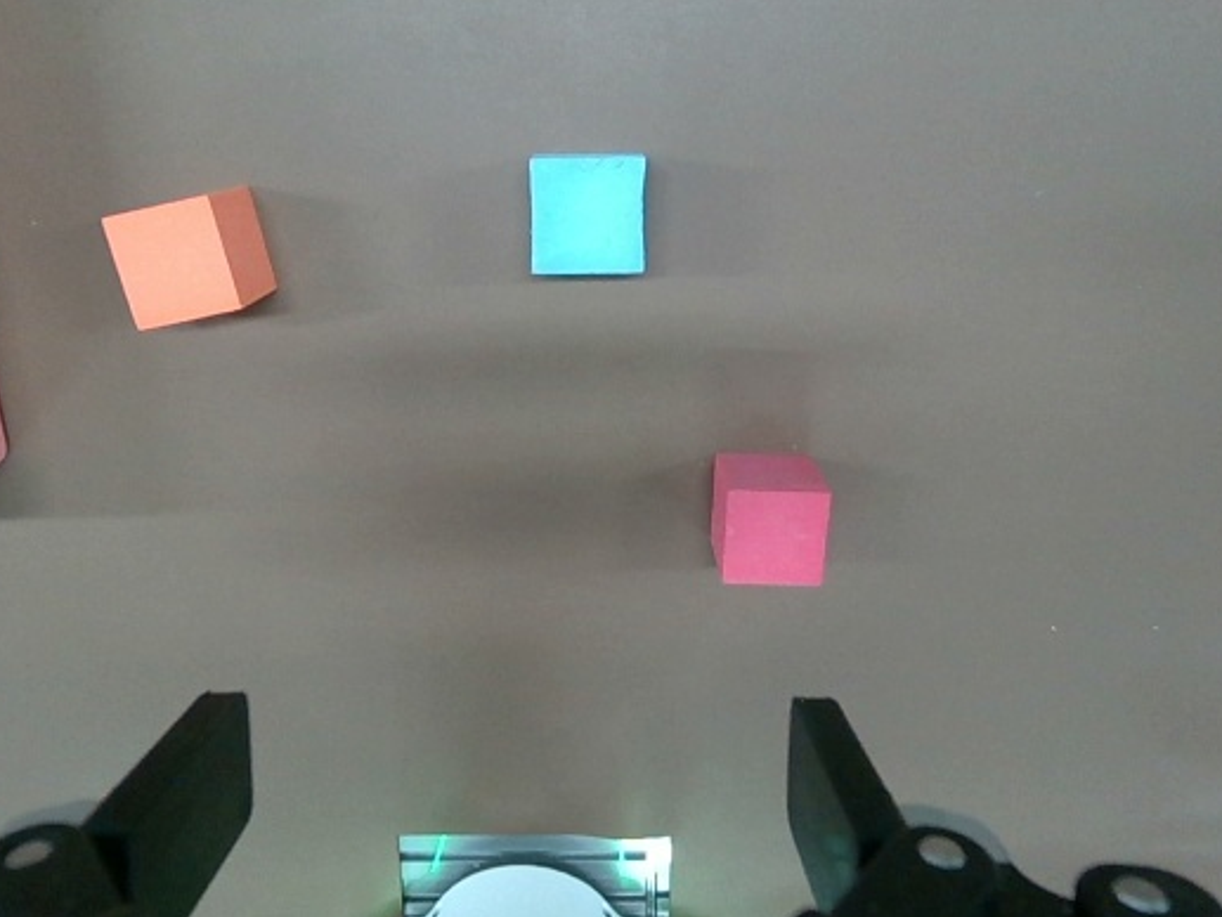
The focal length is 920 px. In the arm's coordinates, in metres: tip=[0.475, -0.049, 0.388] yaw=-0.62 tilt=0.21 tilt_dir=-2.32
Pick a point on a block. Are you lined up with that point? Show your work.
Block: pixel (192, 256)
Going straight down, the gripper lands at: (581, 280)
Offset right in the image ≈ -0.200 m
Offset up in the image ≈ 0.029 m
Image right, in the arm's axes = (cos(yaw), sin(yaw)) = (cos(-0.62), sin(-0.62)) = (0.814, -0.581)
Image up, in the arm's axes = (-sin(yaw), cos(yaw)) = (0.581, 0.814)
Move = offset right * image right + offset up * image up = -0.200 * (0.814, -0.581) + 0.029 * (0.581, 0.814) = (-0.146, 0.140) m
Goal = tip + move = (0.475, -0.049) + (-0.146, 0.140) = (0.329, 0.091) m
Distance to move = sqrt((-0.146)^2 + 0.140^2) = 0.202 m
Lined up (within 0.02 m)? 0.202 >= 0.02, so no
